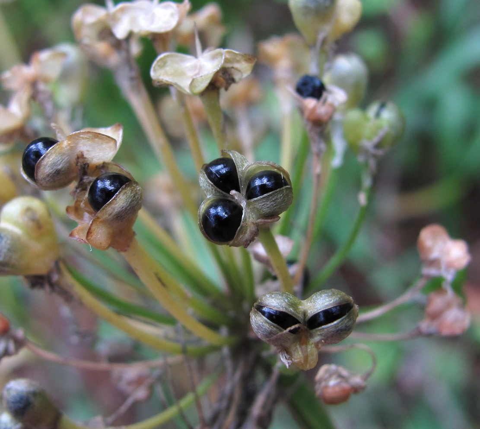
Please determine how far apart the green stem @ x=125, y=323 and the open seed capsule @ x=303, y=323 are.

1.6 centimeters.

